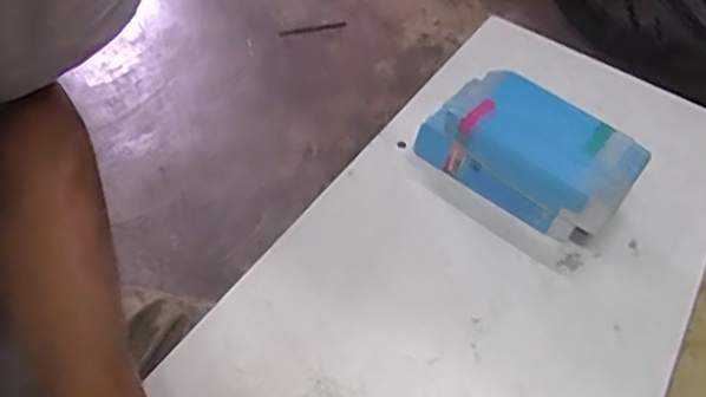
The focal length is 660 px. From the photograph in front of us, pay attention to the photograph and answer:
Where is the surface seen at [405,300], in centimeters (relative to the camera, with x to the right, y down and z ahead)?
(3.8, 7.4, 48.1)

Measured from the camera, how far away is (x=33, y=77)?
37.4cm

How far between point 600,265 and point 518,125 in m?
0.125

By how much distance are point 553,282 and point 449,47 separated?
132.5 centimetres

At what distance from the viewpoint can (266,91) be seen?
63.79 inches

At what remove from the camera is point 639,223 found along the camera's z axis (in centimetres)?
55.2

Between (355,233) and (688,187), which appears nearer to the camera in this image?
(355,233)

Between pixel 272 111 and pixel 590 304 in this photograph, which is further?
pixel 272 111

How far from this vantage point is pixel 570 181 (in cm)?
49.5

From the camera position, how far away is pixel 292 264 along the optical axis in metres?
0.490

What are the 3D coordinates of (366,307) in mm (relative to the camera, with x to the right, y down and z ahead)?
(10, 78, 475)

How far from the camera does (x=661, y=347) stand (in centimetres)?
47.1

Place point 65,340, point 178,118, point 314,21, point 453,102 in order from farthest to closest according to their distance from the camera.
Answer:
point 314,21 > point 178,118 > point 453,102 > point 65,340

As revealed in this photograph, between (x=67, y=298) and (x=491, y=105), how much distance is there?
0.346m

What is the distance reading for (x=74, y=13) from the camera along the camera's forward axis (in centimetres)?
36.4

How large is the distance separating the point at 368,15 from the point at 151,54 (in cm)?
58.8

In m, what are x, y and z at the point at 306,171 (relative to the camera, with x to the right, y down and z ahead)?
(-0.101, -0.058, 1.443)

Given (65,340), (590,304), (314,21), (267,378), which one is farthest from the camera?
(314,21)

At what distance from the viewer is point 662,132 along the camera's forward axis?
642 millimetres

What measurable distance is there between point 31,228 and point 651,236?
45.3cm

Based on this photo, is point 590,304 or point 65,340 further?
point 590,304

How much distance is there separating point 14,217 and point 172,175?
3.496 feet

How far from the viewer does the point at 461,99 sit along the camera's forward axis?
0.552 m
